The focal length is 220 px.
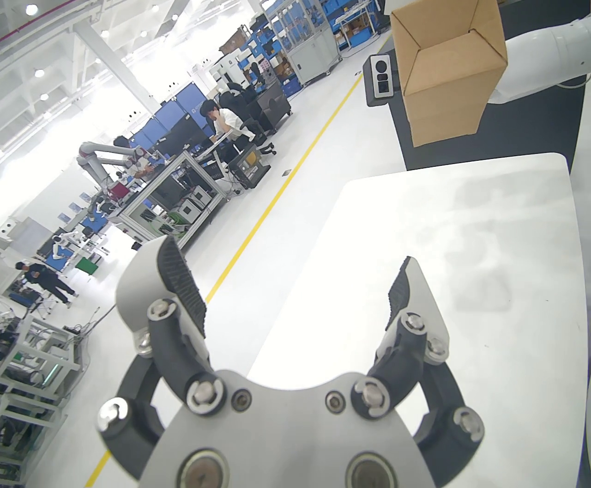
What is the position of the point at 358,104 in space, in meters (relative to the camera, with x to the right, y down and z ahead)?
(0.990, -1.987, 3.021)

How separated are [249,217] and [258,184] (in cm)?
72.3

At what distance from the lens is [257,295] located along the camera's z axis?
1761 millimetres

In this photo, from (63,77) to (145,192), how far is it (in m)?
6.231

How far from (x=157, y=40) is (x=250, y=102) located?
5.018 m

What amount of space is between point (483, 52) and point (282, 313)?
2.037 feet

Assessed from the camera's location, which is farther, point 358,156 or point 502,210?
point 358,156

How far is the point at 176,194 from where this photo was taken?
3.417 meters

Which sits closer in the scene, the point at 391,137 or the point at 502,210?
the point at 502,210

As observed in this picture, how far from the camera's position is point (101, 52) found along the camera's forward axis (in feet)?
14.803

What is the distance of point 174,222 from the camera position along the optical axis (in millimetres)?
3007

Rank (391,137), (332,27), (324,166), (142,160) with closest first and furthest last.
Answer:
(391,137)
(324,166)
(142,160)
(332,27)

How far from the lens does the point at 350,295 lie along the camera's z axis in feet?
1.839

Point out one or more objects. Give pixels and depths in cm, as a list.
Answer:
- carton [446, 70]: 18.0 cm

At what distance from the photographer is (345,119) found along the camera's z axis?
293.0 centimetres

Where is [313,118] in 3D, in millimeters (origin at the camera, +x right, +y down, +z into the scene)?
(428, -2164, 3669)

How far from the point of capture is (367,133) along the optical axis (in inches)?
94.14

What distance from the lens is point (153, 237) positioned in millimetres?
2700
